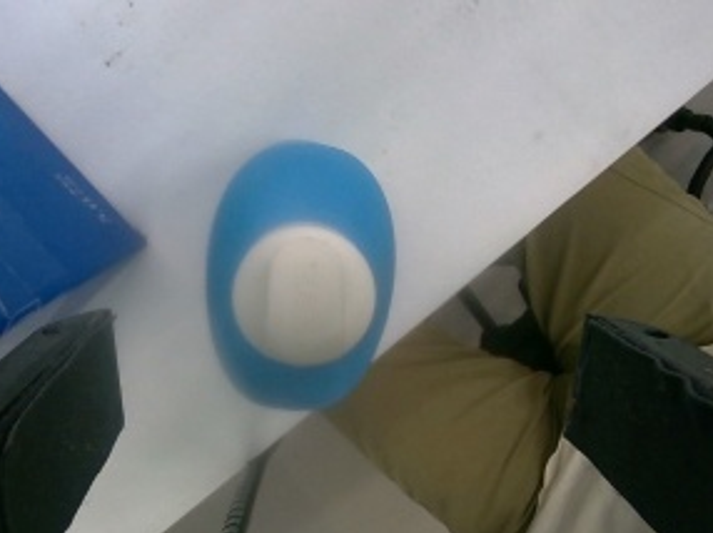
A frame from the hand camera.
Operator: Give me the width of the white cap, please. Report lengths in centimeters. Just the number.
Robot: 3
